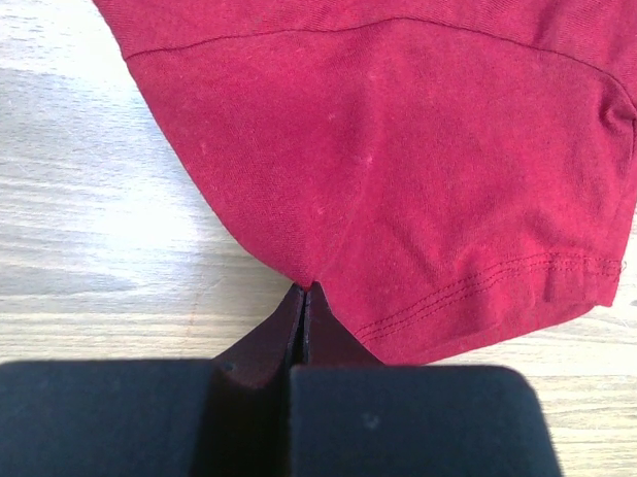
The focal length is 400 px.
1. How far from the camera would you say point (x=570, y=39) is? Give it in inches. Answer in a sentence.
The distance between the lens and point (x=570, y=39) is 6.4 in.
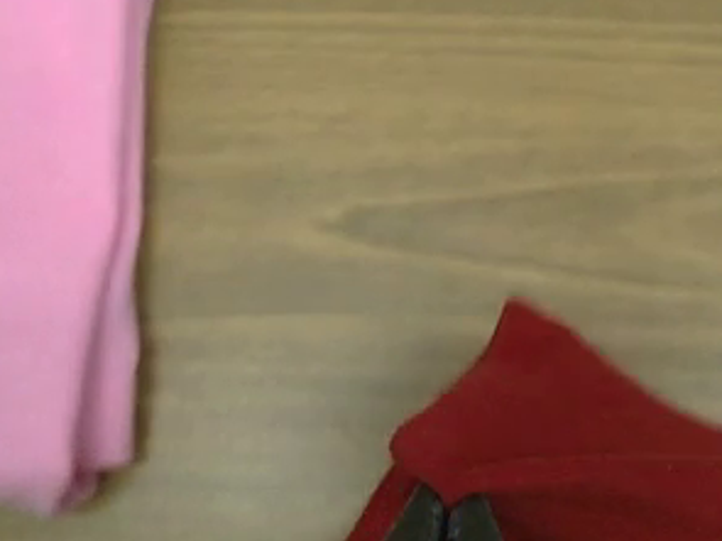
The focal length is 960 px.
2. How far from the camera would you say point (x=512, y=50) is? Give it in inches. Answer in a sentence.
The distance between the lens and point (x=512, y=50) is 10.3 in.
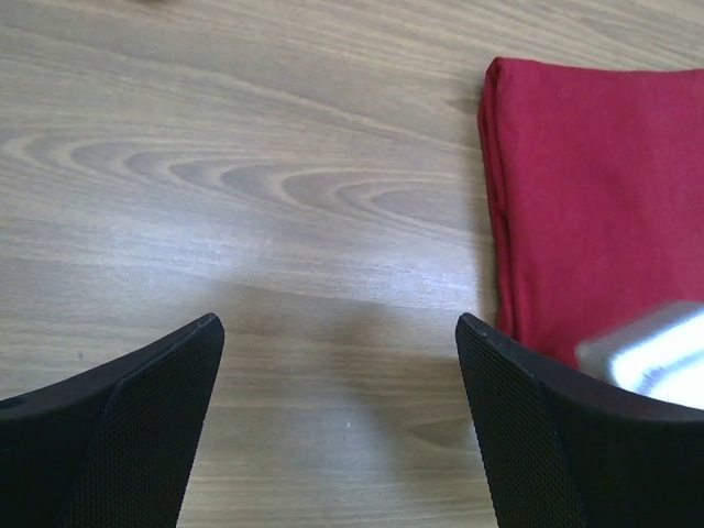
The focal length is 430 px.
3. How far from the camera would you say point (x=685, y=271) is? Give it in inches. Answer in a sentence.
The distance between the lens and point (x=685, y=271) is 12.7 in.
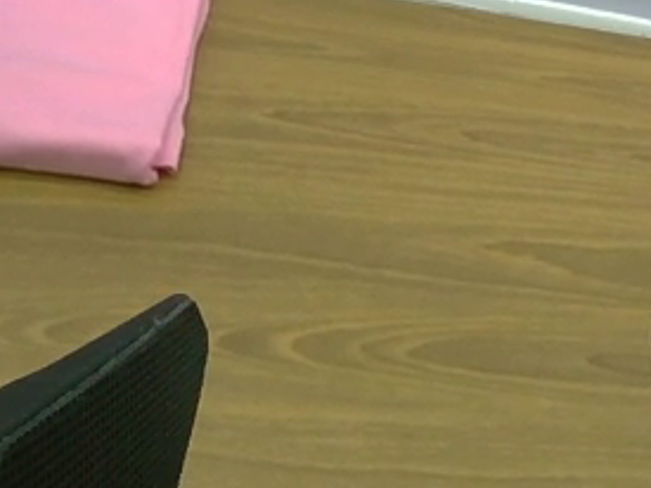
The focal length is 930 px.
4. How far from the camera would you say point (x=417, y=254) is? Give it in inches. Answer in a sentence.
The distance between the lens and point (x=417, y=254) is 19.9 in.
